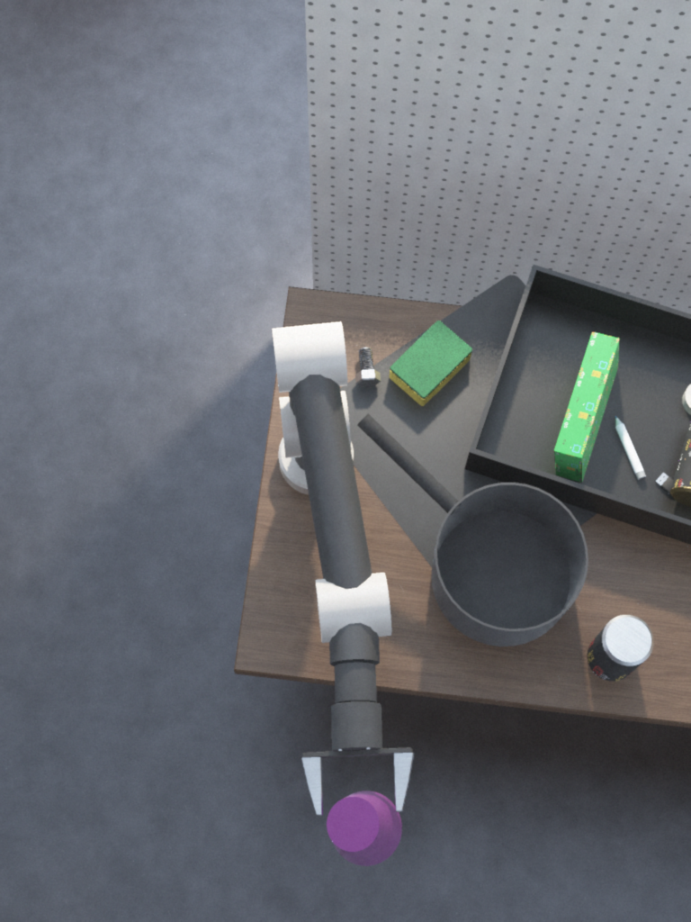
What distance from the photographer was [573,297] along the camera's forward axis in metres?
2.079

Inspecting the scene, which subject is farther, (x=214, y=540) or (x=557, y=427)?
(x=214, y=540)

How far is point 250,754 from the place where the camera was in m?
2.626

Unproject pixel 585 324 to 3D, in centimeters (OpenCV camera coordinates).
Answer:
(35.0, -19.9, 209.2)

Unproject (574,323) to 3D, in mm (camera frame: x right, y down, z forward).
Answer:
(335, -200, 2092)

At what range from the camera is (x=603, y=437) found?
6.683 feet

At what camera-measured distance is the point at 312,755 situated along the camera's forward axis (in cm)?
173.1

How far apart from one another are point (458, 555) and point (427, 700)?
2.462ft

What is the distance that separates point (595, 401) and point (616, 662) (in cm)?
36.2

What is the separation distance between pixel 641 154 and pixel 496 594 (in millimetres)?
758

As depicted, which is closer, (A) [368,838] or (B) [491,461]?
(A) [368,838]

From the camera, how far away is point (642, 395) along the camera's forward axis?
2.058 meters

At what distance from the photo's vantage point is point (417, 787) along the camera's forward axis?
261.0cm

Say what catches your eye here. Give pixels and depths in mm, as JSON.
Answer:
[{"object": "can", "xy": [620, 647], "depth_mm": 1821}, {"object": "sponge", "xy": [430, 363], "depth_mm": 2034}]

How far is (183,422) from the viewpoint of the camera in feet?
9.285

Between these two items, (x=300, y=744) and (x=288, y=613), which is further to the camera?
(x=300, y=744)

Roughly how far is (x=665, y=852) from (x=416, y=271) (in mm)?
1158

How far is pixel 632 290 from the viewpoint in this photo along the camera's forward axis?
8.785 ft
